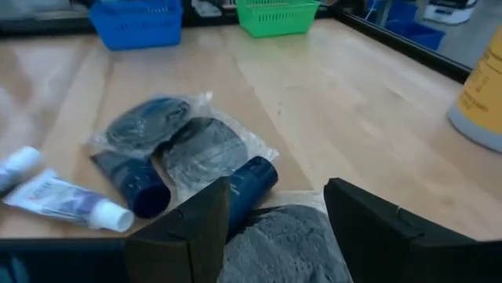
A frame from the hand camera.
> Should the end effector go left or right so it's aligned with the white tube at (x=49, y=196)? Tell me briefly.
From what I can see, left.
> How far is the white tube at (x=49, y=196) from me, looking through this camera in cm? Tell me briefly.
It's 17.9 centimetres away.
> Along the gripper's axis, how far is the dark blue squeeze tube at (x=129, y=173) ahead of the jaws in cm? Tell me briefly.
That'd be 7.6 centimetres.
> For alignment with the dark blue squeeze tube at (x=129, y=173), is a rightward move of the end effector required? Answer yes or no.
no
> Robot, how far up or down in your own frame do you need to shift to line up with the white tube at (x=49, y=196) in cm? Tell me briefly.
Looks like 4.2 centimetres down.
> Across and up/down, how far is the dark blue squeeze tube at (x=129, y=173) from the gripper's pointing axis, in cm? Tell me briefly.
The gripper should go 10.3 centimetres left and 3.2 centimetres down.
